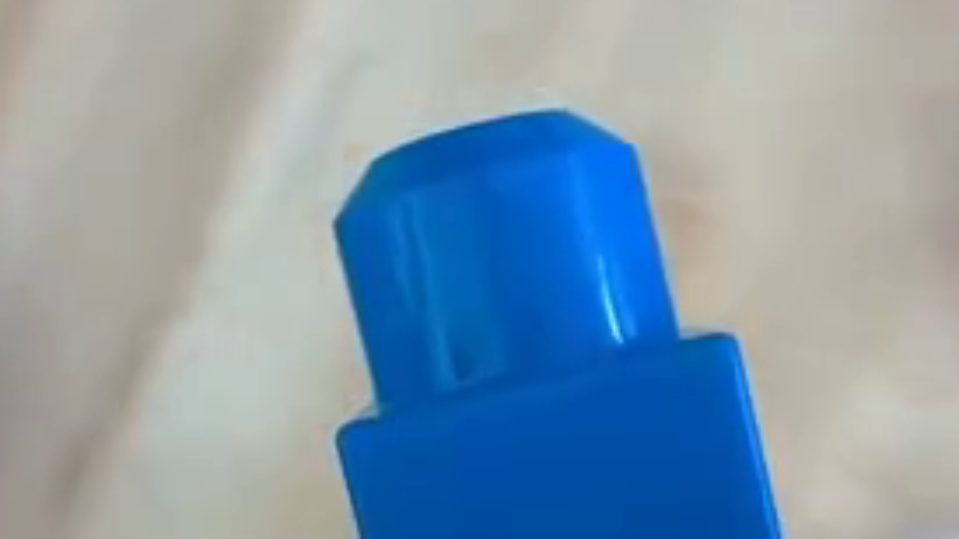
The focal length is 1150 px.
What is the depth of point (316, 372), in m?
0.225
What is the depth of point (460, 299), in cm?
8.9
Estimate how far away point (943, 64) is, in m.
0.238
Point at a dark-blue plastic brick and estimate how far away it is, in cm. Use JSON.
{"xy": [565, 491], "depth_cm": 8.5}
